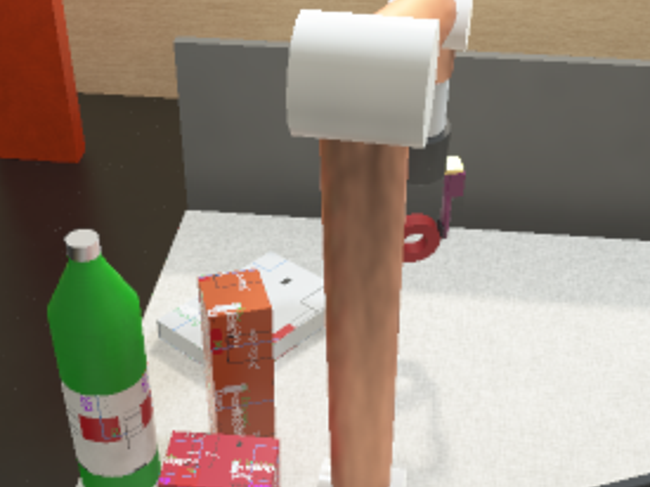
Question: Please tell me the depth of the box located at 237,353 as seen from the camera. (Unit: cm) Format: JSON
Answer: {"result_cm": 101.6}

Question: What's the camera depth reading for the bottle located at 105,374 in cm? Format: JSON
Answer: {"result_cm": 96.5}

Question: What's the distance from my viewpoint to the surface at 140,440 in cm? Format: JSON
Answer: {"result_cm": 103.4}

